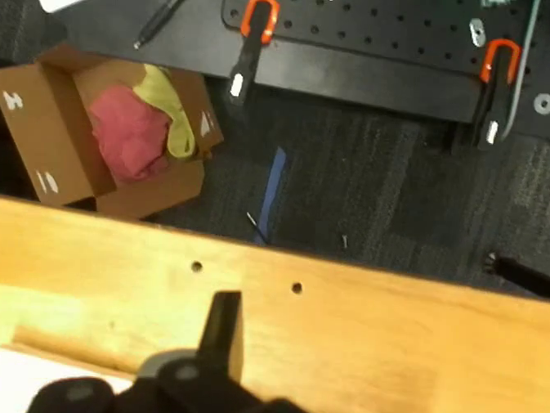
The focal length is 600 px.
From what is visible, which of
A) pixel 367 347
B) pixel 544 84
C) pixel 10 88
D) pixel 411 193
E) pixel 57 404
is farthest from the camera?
pixel 411 193

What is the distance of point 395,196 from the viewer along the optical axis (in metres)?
1.394

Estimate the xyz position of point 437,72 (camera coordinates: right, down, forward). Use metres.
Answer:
(0.156, -0.128, 0.576)

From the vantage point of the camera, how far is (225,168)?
1411 millimetres

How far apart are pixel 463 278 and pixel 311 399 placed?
1028 millimetres

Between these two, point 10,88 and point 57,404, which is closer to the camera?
point 57,404

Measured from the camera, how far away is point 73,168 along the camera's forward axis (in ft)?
3.956

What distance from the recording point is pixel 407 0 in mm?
568

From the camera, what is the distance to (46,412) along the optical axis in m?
0.101

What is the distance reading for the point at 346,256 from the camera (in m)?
1.409

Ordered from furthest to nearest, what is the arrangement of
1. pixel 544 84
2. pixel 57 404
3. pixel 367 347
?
1. pixel 544 84
2. pixel 367 347
3. pixel 57 404

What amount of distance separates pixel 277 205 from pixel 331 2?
85.7 cm

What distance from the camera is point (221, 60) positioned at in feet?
1.956

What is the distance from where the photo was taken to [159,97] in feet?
4.336

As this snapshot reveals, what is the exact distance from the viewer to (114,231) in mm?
468

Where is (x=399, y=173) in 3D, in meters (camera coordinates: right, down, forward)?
(0.289, -0.076, 1.389)

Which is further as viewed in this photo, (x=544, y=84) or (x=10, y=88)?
(x=10, y=88)

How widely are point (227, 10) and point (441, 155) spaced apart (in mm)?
911

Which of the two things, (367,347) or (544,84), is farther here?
(544,84)

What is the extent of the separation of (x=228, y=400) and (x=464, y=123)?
534 millimetres

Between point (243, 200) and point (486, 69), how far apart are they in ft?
2.960

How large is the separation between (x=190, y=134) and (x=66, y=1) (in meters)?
0.709

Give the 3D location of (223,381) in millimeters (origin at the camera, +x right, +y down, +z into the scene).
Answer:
(-10, 33, 112)
